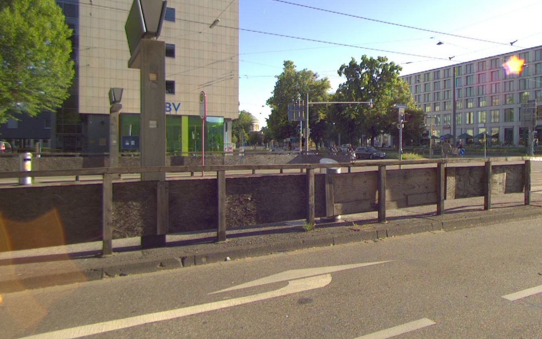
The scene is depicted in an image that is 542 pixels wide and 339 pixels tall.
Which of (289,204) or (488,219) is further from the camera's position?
(488,219)

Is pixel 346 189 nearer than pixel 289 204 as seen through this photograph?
No

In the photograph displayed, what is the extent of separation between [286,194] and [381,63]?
6653 cm

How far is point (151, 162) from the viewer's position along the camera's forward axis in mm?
5530

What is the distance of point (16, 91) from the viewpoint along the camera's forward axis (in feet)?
87.9

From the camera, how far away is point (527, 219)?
7334 mm

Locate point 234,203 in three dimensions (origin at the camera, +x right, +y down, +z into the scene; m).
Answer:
(-0.51, 0.47, 5.96)

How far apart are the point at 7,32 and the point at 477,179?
26917 millimetres

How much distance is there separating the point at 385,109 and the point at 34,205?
189ft

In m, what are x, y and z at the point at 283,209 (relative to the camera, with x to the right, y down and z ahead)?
(0.21, 0.58, 6.25)

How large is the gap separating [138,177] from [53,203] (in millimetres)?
953

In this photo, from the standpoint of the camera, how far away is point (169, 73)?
128ft

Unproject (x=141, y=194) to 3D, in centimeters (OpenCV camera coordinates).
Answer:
(-166, 30, 550)

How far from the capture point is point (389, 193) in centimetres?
710

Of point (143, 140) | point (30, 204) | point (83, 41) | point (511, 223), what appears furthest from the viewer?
point (83, 41)

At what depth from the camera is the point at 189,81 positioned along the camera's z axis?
3969 centimetres

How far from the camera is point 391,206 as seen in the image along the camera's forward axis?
720 centimetres

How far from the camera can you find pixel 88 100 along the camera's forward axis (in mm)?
36551

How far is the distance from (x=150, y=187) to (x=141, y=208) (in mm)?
278

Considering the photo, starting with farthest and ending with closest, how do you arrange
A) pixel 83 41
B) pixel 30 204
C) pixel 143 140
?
pixel 83 41, pixel 143 140, pixel 30 204

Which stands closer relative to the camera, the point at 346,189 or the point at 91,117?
the point at 346,189

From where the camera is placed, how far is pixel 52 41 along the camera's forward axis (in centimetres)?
3086

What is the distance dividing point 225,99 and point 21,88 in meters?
17.7
